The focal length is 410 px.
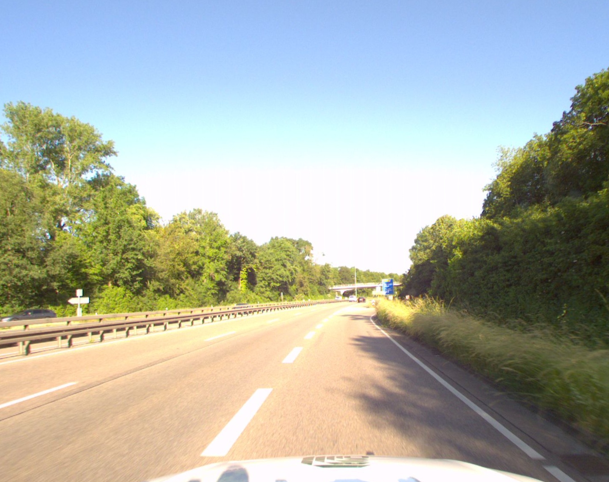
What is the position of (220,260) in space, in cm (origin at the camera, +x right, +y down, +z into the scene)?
(-1551, 385, 7868)

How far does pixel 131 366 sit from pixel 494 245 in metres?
16.3

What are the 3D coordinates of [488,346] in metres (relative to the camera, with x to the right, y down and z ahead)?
(2.91, 1.64, 6.16)

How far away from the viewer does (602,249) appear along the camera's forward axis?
10.4 meters

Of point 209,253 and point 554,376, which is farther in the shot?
point 209,253

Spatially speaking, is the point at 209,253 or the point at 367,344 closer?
the point at 367,344

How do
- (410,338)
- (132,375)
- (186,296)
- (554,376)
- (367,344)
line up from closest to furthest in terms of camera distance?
(554,376)
(132,375)
(367,344)
(410,338)
(186,296)

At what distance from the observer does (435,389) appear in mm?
6356

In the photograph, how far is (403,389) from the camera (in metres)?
6.50

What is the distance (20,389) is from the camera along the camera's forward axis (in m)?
7.34

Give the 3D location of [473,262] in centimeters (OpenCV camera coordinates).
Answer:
(903, 114, 2145)

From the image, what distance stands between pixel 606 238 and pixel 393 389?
795 cm

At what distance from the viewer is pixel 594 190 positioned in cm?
1218

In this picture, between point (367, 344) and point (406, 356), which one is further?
point (367, 344)

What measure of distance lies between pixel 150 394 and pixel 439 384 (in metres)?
4.85

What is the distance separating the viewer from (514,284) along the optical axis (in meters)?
15.8

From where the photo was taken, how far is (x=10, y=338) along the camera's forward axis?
12275 mm

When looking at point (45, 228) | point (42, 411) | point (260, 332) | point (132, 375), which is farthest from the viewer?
point (45, 228)

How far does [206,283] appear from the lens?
80.2m

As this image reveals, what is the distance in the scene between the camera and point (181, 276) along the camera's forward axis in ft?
244

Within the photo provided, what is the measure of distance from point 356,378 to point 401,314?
8.21 metres

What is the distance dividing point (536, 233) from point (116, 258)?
52.5 m

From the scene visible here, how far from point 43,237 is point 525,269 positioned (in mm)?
46282
